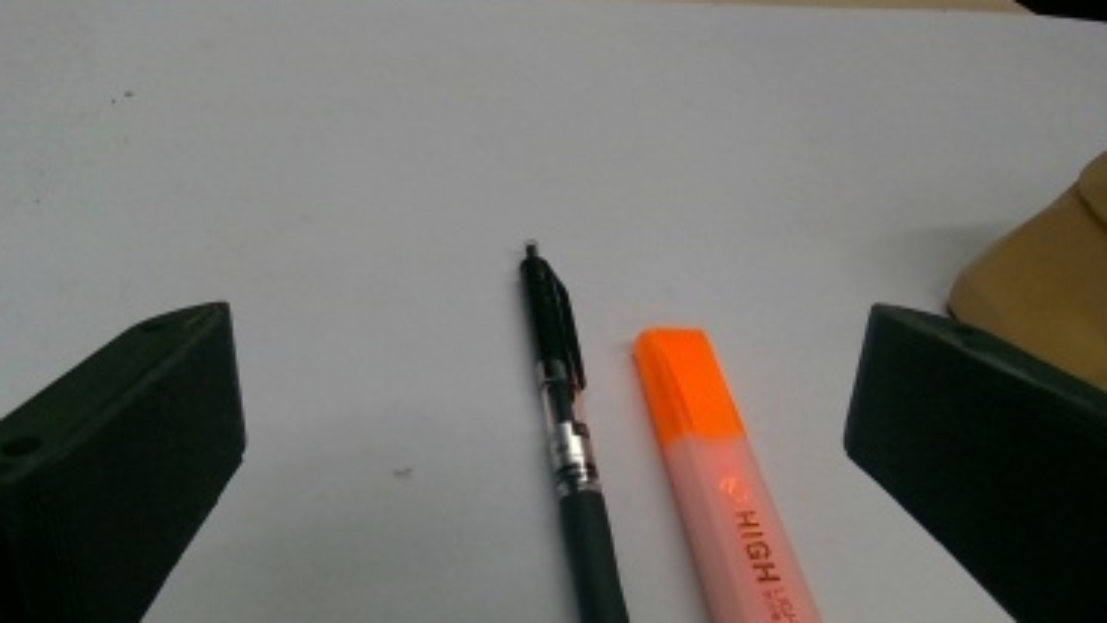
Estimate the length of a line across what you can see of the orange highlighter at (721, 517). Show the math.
Physical size ≈ 2.5 cm
Endpoints: (685, 532), (769, 498)
Apparent size = √((769 - 685)² + (532 - 498)²) = 91 px
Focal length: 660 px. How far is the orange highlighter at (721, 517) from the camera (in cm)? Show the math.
Distance = focal length · physical size / apparent size = 660 · 2.5 / 91 = 18.1 cm
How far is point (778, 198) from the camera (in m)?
0.290
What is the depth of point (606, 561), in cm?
16.1
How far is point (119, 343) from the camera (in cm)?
7.8
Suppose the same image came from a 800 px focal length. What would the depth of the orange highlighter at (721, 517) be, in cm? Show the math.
Distance = focal length · physical size / apparent size = 800 · 2.5 / 91 = 22.0 cm
